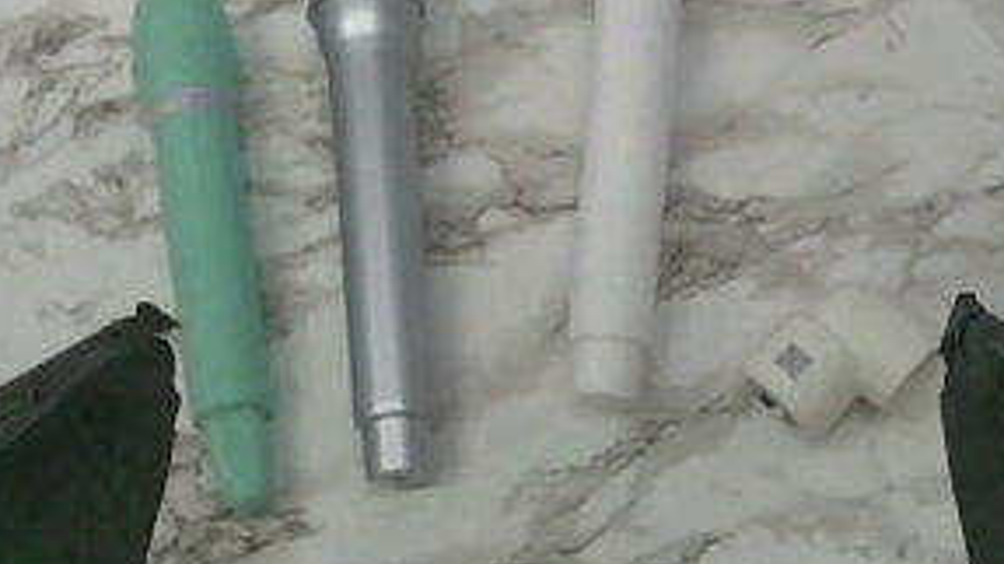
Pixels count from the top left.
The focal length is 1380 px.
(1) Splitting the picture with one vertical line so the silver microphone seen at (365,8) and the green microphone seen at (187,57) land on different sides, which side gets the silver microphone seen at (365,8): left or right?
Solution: right
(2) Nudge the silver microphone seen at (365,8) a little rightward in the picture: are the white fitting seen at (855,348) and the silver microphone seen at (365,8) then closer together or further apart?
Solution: closer together
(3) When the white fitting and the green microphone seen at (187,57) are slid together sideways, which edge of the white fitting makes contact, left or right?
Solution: left
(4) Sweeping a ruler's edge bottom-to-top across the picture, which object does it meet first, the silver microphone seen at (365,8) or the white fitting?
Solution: the white fitting
